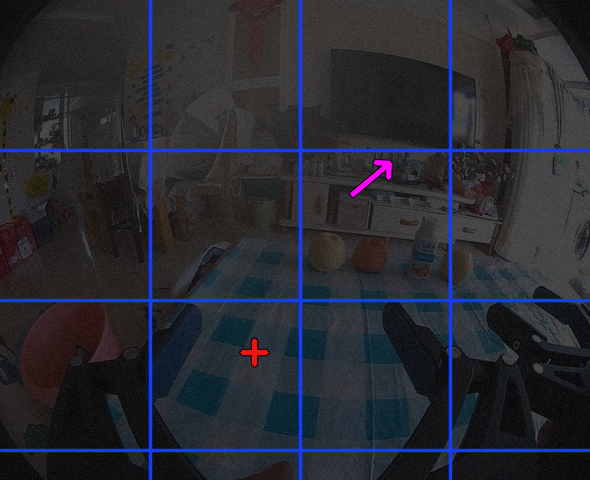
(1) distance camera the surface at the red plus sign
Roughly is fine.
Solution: 283 mm.
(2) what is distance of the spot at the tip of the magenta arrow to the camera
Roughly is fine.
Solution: 1592 mm.
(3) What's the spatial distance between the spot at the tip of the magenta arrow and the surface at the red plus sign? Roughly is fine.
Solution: 1729 mm.
